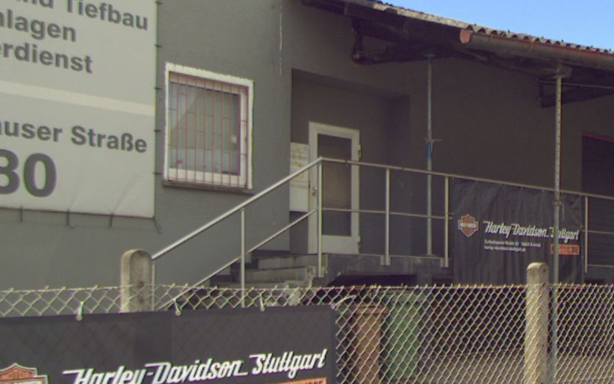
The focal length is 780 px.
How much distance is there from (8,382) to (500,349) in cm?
1027

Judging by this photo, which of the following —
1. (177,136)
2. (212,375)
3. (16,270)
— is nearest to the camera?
(212,375)

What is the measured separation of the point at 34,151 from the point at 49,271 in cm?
126

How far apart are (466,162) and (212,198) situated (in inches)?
181

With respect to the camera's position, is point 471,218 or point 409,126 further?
point 409,126

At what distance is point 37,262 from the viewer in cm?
889

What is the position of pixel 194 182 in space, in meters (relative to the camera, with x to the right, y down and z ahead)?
(-1.37, -0.10, 9.96)

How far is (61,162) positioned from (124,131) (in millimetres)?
821

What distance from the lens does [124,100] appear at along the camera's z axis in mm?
9634

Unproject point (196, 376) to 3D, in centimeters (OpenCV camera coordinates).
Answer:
(-57, 92, 407)

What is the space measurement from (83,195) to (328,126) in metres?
3.98

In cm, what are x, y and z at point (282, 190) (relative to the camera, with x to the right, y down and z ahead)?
(-31, -1, 1067)

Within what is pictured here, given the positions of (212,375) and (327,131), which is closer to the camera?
(212,375)

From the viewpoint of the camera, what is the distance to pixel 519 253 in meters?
10.7

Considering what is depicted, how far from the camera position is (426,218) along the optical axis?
12090mm

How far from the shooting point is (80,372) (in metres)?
3.76

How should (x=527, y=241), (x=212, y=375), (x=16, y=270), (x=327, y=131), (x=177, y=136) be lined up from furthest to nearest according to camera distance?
(x=327, y=131), (x=527, y=241), (x=177, y=136), (x=16, y=270), (x=212, y=375)

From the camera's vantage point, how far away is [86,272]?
30.0 feet

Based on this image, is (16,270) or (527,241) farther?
(527,241)

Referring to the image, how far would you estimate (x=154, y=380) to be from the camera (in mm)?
3954

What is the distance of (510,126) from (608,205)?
3.41 meters

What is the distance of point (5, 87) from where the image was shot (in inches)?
352

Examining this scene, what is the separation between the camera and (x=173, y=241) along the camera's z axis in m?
9.77
